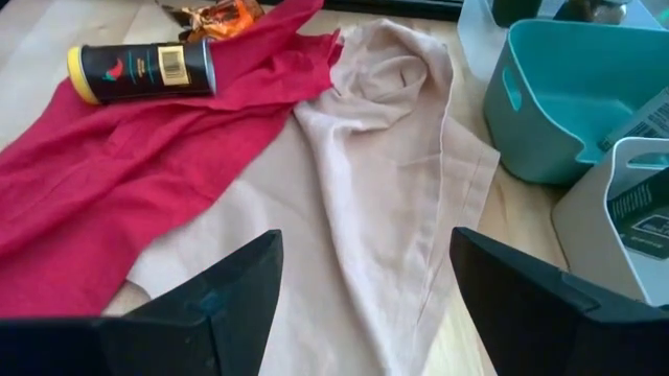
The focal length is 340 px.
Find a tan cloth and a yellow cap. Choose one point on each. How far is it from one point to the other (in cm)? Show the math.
Tan cloth: at (387, 157), depth ~ 30.2 cm
Yellow cap: at (78, 75), depth ~ 27.0 cm
Offset across the image ~ 25.8 cm
Depth offset = 30.2 - 27.0 = 3.2 cm
Total distance = sqrt(offset across the image**2 + depth offset**2) = sqrt(25.8**2 + 3.2**2) = 26.0 cm
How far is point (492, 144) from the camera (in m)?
0.33
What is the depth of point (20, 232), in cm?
22.2
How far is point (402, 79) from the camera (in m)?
0.33
